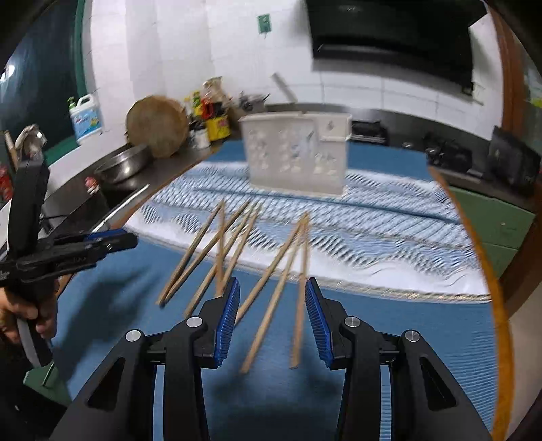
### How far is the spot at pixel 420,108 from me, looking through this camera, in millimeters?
745 millimeters.

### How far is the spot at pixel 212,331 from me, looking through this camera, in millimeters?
74 millimeters.

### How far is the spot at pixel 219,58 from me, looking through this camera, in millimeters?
922 millimeters.

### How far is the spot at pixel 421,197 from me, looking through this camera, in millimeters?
335 millimeters.

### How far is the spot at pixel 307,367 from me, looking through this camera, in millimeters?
160 millimeters.

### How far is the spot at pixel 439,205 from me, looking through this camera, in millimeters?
305 millimeters.

